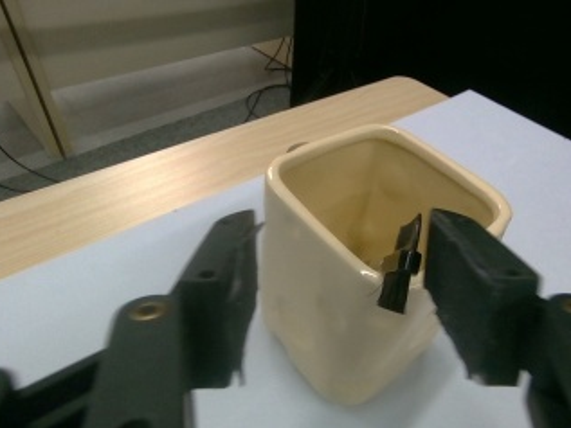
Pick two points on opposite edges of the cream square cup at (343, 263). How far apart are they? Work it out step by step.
Actual size ≈ 12.2 cm
Edges: (287, 350), (422, 144)
Size in pixels = √((422 - 287)² + (350 - 144)²) = 246 px
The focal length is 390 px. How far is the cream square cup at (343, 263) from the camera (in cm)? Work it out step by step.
Distance = focal length × actual size / size in pixels = 390 × 12.2 / 246 = 19.3 cm
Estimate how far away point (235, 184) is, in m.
0.346
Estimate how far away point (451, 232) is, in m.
0.089
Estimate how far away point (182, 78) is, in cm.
174.9
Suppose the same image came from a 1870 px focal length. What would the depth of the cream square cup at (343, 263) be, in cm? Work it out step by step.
Distance = focal length × actual size / size in pixels = 1870 × 12.2 / 246 = 92.7 cm
